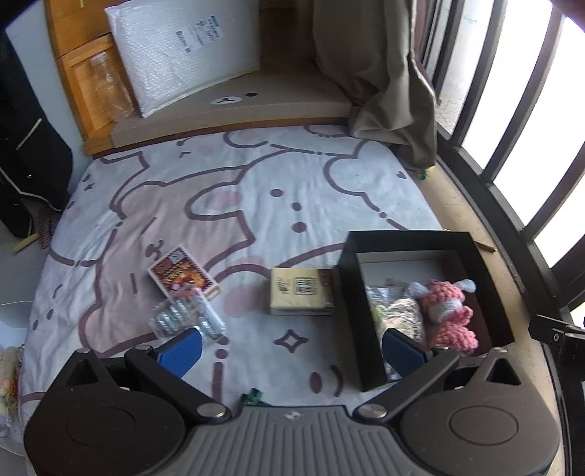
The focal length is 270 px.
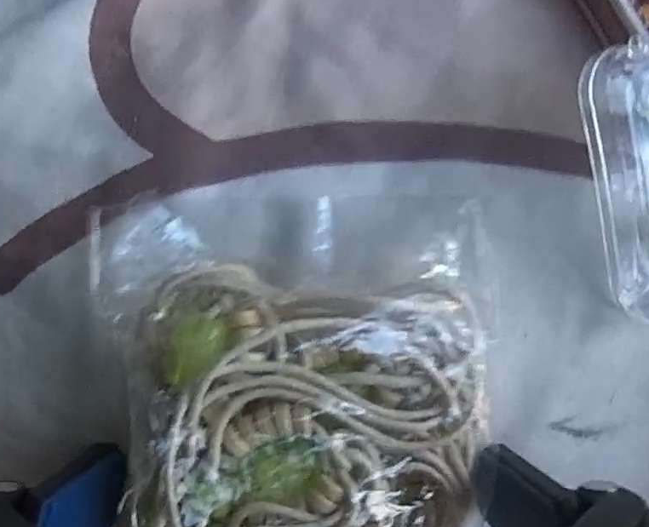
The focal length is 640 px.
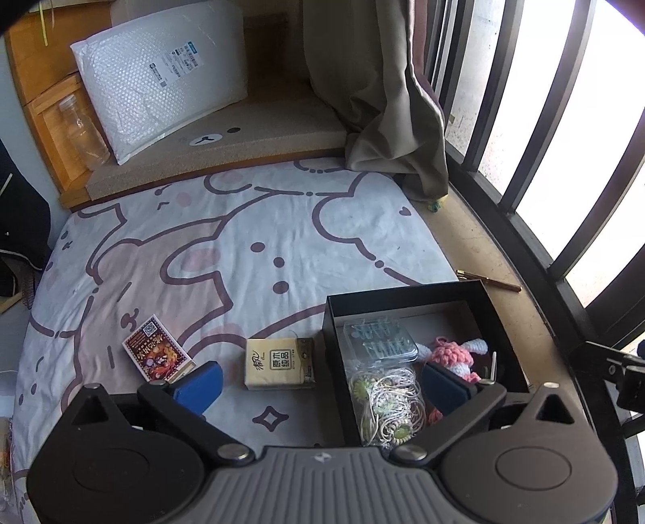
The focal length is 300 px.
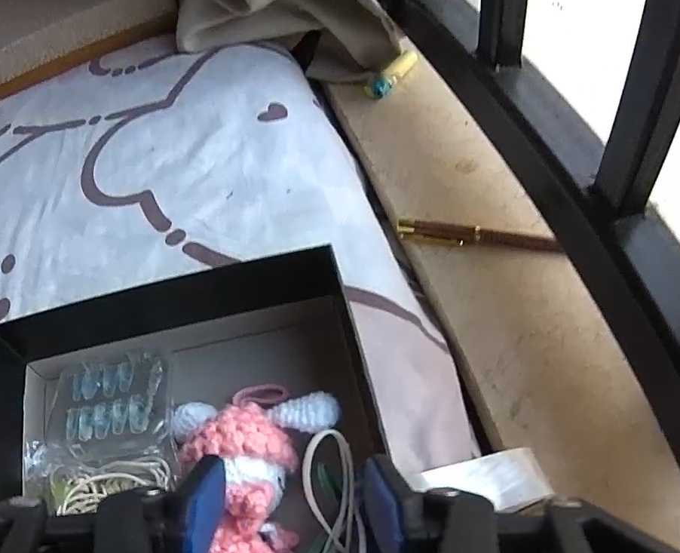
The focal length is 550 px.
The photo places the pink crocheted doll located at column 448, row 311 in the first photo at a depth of 28.8 cm.
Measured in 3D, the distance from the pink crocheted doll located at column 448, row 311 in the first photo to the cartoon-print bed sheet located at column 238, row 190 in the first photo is 36.1 cm.
